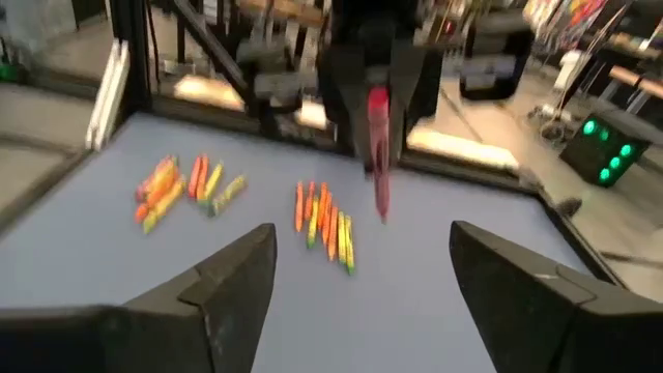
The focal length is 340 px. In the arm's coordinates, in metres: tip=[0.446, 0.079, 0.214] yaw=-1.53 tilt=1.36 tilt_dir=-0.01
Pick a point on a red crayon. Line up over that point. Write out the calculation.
Red crayon: at (378, 150)
Going straight down, the gripper lands: below the picture
Gap right in the picture ≈ 0.014 m
Gap up in the picture ≈ 0.066 m
Picture right, in the arm's axes = (cos(yaw), sin(yaw)) = (cos(-1.53), sin(-1.53)) = (0.041, -0.999)
Picture up, in the arm's axes = (-sin(yaw), cos(yaw)) = (0.999, 0.041)
Move = gap right × picture right + gap up × picture up = 0.014 × (0.041, -0.999) + 0.066 × (0.999, 0.041) = (0.067, -0.011) m
New position = tip + move = (0.446, 0.079) + (0.067, -0.011) = (0.513, 0.068) m
Length of the move = √(0.067² + (-0.011)²) = 0.068 m
Already lined up (within 0.02 m)? 0.068 ≥ 0.02, so no
